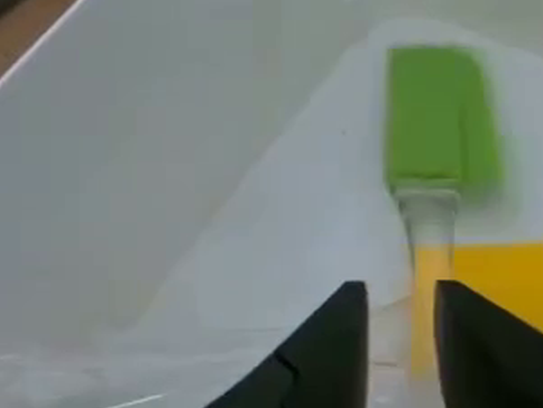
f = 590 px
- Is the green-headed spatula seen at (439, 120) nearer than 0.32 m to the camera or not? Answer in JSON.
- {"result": true}
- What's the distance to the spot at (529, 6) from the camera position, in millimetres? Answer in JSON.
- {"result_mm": 164}
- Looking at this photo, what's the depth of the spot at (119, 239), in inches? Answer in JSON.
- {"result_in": 6.2}
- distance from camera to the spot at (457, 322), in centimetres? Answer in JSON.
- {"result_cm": 8.6}
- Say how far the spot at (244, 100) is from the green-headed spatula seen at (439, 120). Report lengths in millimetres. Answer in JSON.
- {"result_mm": 57}
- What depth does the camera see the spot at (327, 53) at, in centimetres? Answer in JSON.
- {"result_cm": 19.3}
